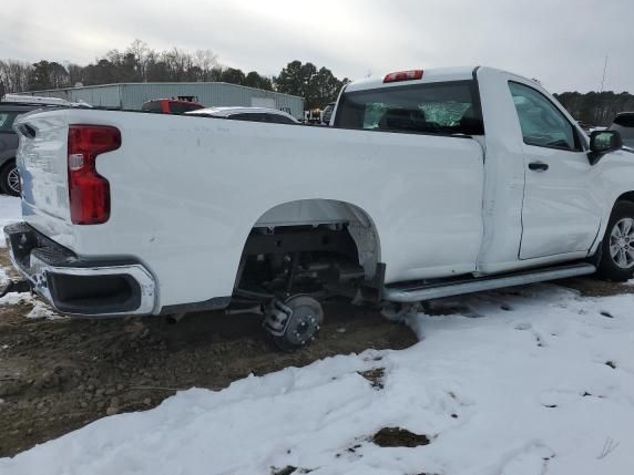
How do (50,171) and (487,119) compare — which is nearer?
(50,171)

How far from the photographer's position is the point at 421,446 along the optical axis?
98.4 inches

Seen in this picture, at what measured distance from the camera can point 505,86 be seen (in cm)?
410

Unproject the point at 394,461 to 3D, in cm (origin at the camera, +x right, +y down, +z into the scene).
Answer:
(36, 103, 238)

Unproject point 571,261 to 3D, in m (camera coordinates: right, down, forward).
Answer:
(2.58, 0.25, 5.17)

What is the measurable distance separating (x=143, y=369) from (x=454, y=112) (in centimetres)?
304

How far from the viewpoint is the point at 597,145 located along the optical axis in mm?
4588

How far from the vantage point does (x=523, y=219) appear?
416 centimetres

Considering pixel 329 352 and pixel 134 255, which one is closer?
pixel 134 255

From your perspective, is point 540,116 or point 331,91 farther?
point 331,91

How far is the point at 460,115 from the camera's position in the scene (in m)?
4.10

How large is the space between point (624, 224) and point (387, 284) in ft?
10.3

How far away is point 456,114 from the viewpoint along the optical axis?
4137mm

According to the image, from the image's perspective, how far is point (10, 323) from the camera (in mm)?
3931

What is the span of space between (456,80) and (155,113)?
254 centimetres

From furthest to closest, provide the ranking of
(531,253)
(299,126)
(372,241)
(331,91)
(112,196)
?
(331,91) → (531,253) → (372,241) → (299,126) → (112,196)

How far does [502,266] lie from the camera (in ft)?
13.8

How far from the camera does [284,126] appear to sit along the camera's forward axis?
2.95 meters

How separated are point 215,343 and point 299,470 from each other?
1532 mm

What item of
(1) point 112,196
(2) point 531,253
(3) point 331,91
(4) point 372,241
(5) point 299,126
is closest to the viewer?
(1) point 112,196

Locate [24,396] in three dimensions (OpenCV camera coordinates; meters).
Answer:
(-1.67, 0.91, 2.96)

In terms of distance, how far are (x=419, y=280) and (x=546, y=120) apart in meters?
1.91

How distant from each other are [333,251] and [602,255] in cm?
312
